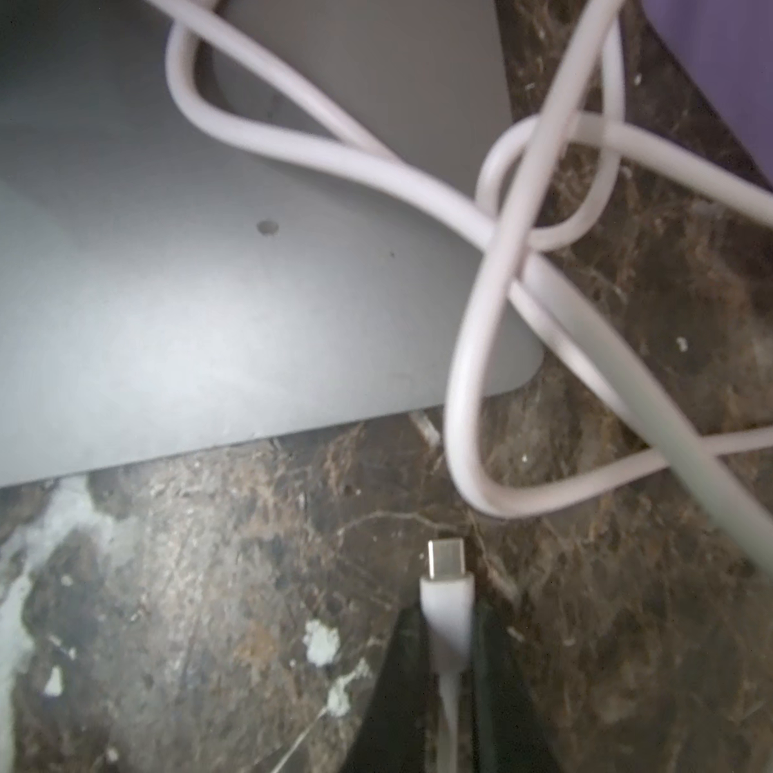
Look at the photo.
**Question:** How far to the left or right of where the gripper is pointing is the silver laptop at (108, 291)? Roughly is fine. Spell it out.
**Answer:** left sixty-five millimetres

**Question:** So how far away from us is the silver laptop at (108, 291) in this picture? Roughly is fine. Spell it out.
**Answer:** eighty-two millimetres

